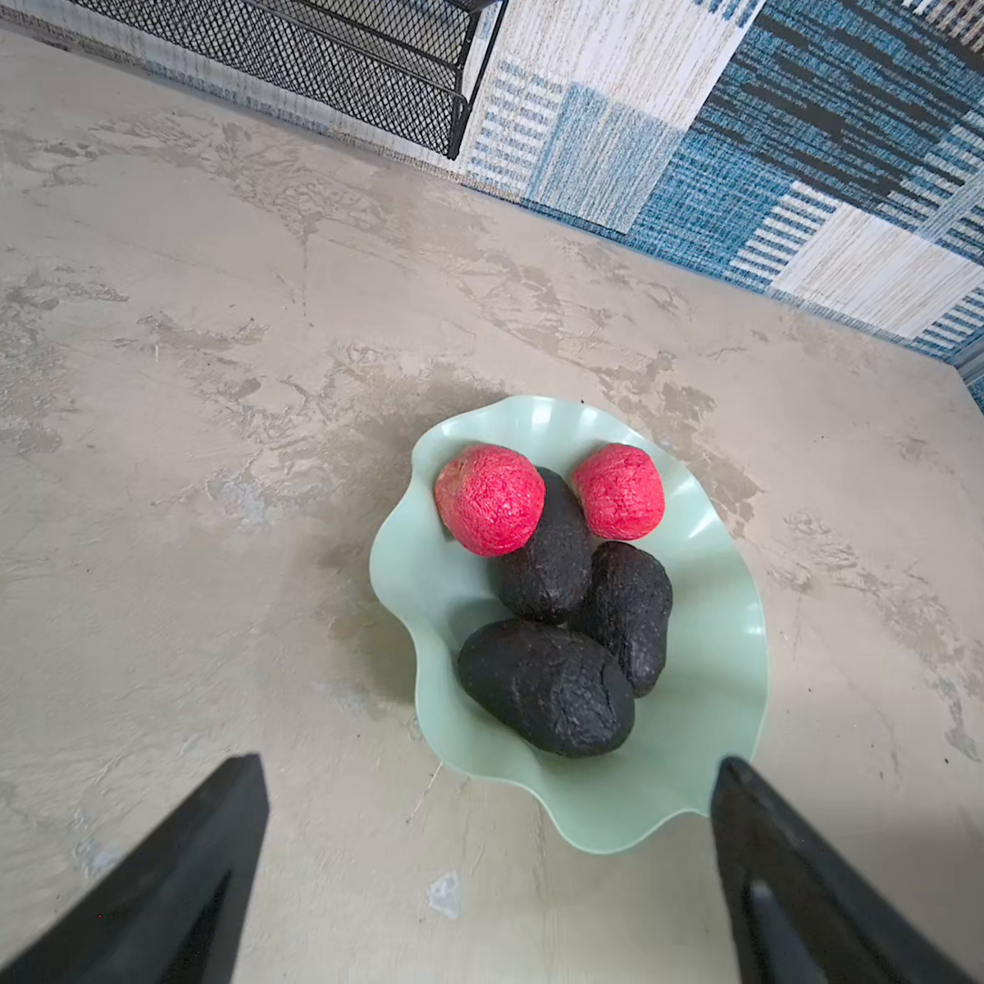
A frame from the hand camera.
If a sorter got both items wrong, which would it have put in the 'small' bin: the mint-green fruit bowl near (610, 797) or the red fruit near (490, 489)?
[a] the red fruit
[b] the mint-green fruit bowl
[b] the mint-green fruit bowl
At the same range, which of the mint-green fruit bowl near (610, 797) or the red fruit near (490, 489) would return more points to a depth camera?
[a] the mint-green fruit bowl
[b] the red fruit
[a] the mint-green fruit bowl
